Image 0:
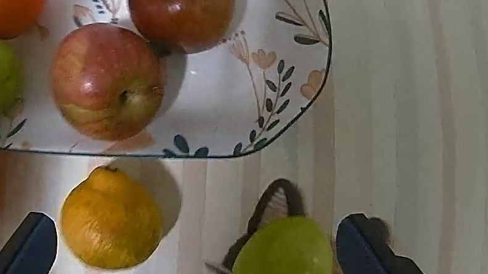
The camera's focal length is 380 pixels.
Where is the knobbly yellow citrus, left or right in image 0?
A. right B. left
B
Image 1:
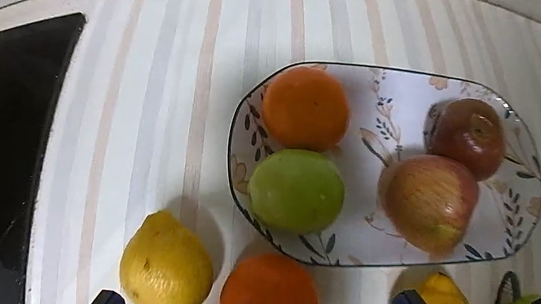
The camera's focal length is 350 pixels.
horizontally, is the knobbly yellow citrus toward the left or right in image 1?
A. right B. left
A
